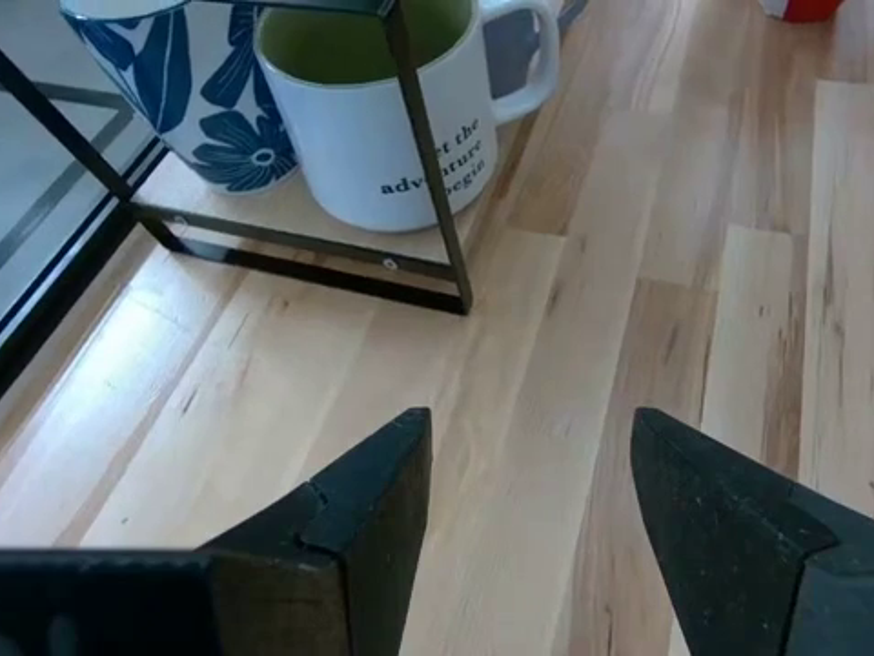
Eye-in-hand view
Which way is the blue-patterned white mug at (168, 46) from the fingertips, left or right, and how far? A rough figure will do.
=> About 14 cm left, I think.
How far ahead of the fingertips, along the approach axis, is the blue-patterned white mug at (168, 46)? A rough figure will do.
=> Estimated 16 cm.
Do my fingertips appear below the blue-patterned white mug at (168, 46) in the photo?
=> Yes.
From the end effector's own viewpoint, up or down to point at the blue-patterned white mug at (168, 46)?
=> The answer is up.
